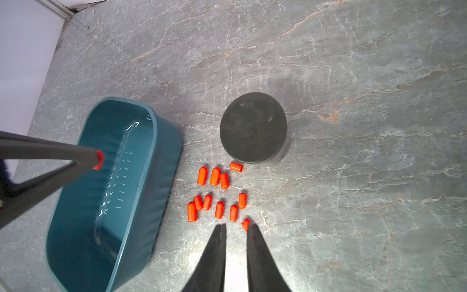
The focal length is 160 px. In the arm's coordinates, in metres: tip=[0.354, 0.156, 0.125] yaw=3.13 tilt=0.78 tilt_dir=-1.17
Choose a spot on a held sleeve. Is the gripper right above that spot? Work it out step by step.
Held sleeve: pixel (99, 159)
Where the gripper would land: (269, 209)
Gap right in the image ≈ -0.142 m
Gap up in the image ≈ 0.047 m
Image right, in the arm's axes = (cos(yaw), sin(yaw)) = (cos(3.13), sin(3.13)) = (-1.000, 0.012)
Image up, in the arm's axes = (-sin(yaw), cos(yaw)) = (-0.012, -1.000)
Move = gap right · image right + gap up · image up = -0.142 · (-1.000, 0.012) + 0.047 · (-0.012, -1.000) = (0.141, -0.049) m
Target = tip + move = (0.354, 0.156) + (0.141, -0.049) = (0.495, 0.107) m
Length of the move = √(0.141² + (-0.049)²) = 0.149 m
Lined up (within 0.02 m)? 0.149 ≥ 0.02, so no
